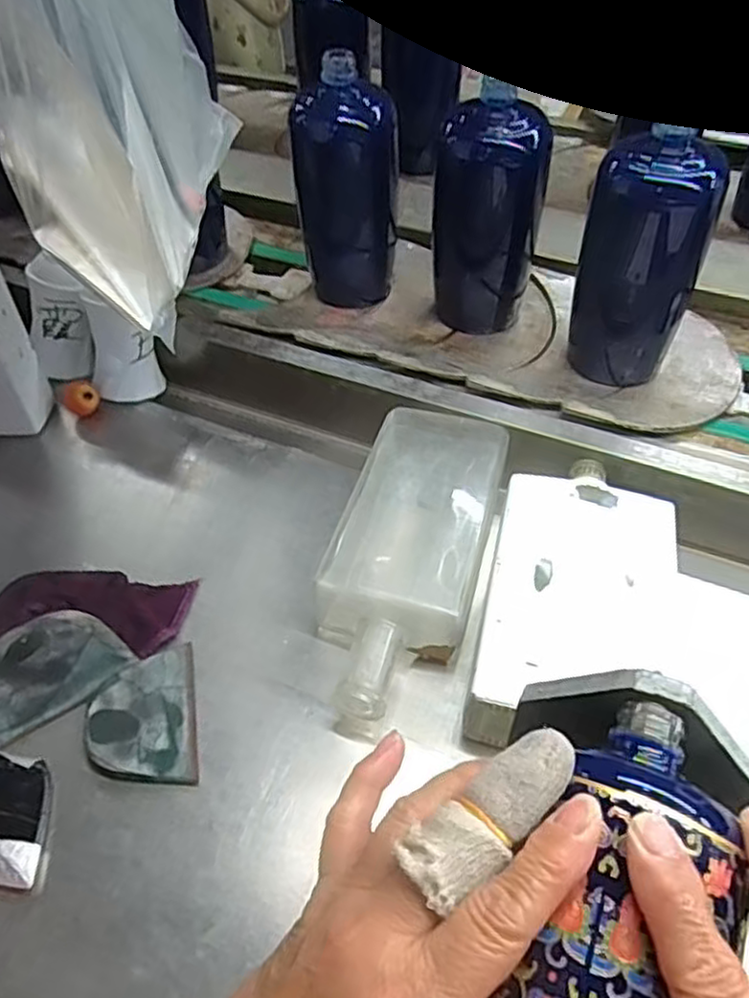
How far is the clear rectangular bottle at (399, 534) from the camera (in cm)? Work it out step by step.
Opposite edges: (419, 409), (360, 653)
Actual size: about 15.9 cm
Size in pixels = sqrt((419 - 360)^2 + (653 - 409)^2) = 251 px
Focal length: about 710 px
Distance from the camera = focal length * actual size / size in pixels = 710 * 15.9 / 251 = 45.0 cm
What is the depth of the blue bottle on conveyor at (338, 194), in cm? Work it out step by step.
Opposite edges: (339, 49), (353, 310)
Actual size: about 21.6 cm
Size in pixels = sqrt((353 - 339)^2 + (310 - 49)^2) = 261 px
Distance from the camera = focal length * actual size / size in pixels = 710 * 21.6 / 261 = 58.8 cm
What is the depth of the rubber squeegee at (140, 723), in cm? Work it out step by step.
Opposite edges: (177, 642), (177, 785)
Actual size: about 8.0 cm
Size in pixels = 785 - 642 = 143 px
Distance from the camera = focal length * actual size / size in pixels = 710 * 8.0 / 143 = 39.7 cm
